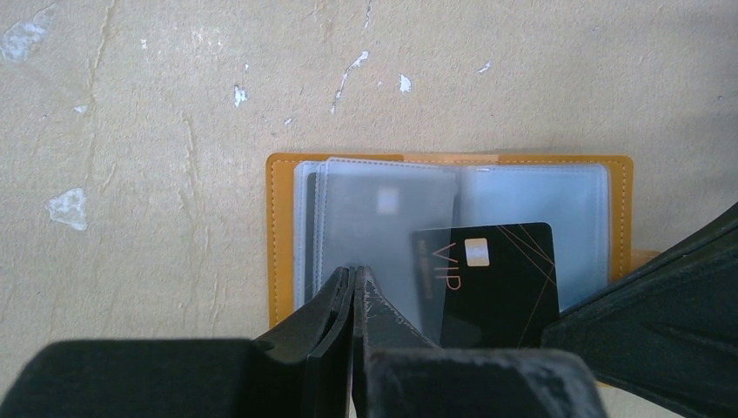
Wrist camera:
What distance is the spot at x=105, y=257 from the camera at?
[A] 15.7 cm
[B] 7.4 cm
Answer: [A] 15.7 cm
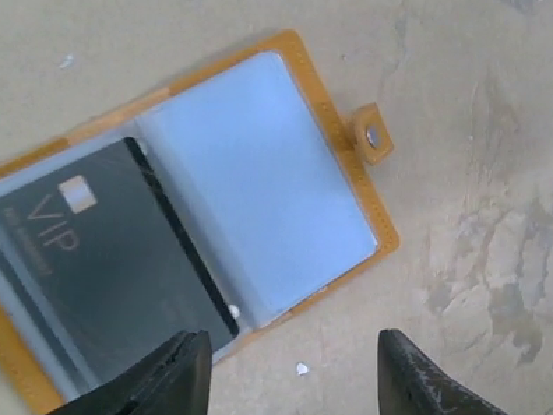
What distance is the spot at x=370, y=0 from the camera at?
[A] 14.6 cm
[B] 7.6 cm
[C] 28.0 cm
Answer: [C] 28.0 cm
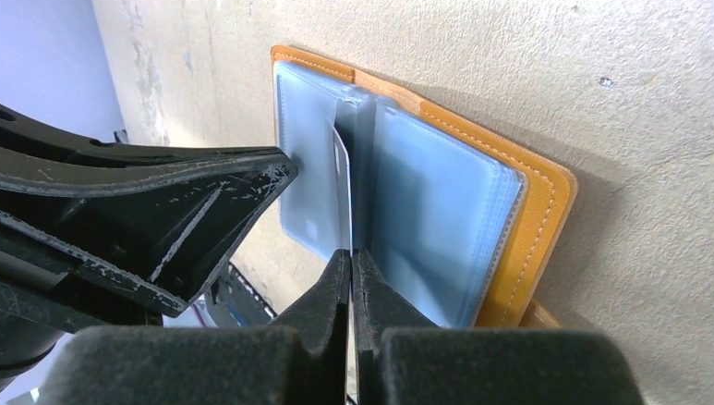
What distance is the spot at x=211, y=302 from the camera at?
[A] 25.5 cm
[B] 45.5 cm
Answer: [B] 45.5 cm
